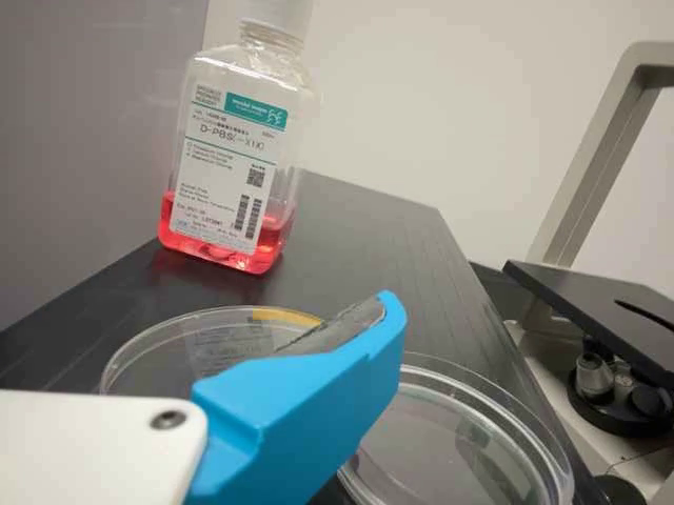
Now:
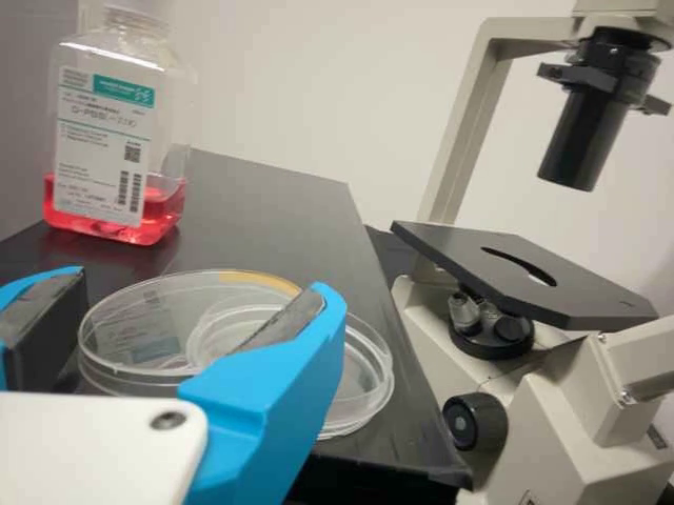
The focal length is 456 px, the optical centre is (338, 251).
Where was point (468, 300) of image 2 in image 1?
[602, 363]
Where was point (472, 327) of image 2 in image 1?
[602, 395]
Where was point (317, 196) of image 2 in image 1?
[412, 222]
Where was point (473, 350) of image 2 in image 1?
[600, 422]
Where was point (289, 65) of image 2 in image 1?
[379, 83]
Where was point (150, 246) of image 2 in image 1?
[259, 275]
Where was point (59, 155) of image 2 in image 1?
[182, 174]
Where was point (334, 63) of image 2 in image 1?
[426, 82]
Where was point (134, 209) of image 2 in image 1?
[249, 236]
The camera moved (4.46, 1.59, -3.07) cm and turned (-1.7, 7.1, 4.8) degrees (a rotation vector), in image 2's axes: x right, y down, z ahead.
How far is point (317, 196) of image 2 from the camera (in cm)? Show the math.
Match in image 1: (412, 222)
Lens distortion: small
Corrected for the turn = (412, 222) rotated by (1.7, -7.1, -4.8) degrees = (352, 205)
Parallax in x = 352 − 317 = 35 px
Pixels from centre = 352 − 338 = 14 px
Depth = (focal length × move right − pixels from centre × move ahead) ÷ parallax = (456 × 4.46 − 14 × (-3.07)) ÷ 35 = (2033.76 − (-42.98)) ÷ 35 = 2076.74 ÷ 35 = 59.3 cm
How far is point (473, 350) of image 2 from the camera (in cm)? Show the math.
Match in image 1: (600, 422)
Lens distortion: small
Corrected for the turn = (600, 422) rotated by (1.7, -7.1, -4.8) degrees = (539, 378)
Parallax in x = 539 − 473 = 66 px
Pixels from centre = 539 − 338 = 201 px
Depth = (focal length × move right − pixels from centre × move ahead) ÷ parallax = (456 × 4.46 − 201 × (-3.07)) ÷ 66 = (2033.76 − (-617.07)) ÷ 66 = 2650.83 ÷ 66 = 40.2 cm
